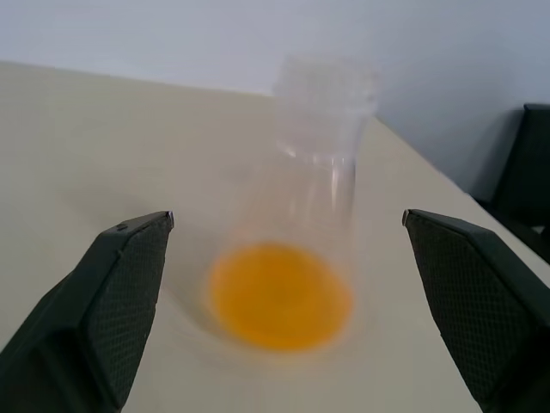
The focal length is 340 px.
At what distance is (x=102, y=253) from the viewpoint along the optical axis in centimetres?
6.8

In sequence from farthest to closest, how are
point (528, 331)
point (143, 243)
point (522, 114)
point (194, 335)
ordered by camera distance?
point (522, 114) > point (194, 335) > point (143, 243) > point (528, 331)

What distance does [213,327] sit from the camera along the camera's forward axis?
208mm

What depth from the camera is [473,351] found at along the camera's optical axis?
69 mm

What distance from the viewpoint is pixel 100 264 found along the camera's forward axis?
65mm

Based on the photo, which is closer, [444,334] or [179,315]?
[444,334]

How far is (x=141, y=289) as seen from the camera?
0.08 meters

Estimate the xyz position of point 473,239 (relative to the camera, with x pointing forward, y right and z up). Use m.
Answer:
(0.072, 0.043, -0.007)

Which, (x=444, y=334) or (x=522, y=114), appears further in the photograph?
(x=522, y=114)

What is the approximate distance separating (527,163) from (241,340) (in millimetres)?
948

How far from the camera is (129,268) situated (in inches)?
2.77

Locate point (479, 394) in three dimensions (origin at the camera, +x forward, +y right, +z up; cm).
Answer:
(6.8, 4.2, -3.8)

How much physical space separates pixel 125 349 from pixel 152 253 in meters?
0.02

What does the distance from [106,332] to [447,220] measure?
0.08 meters

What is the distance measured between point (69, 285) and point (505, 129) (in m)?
1.02

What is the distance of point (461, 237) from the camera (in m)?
0.07

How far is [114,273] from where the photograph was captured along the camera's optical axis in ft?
0.21

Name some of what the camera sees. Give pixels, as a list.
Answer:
- flask (301, 215)
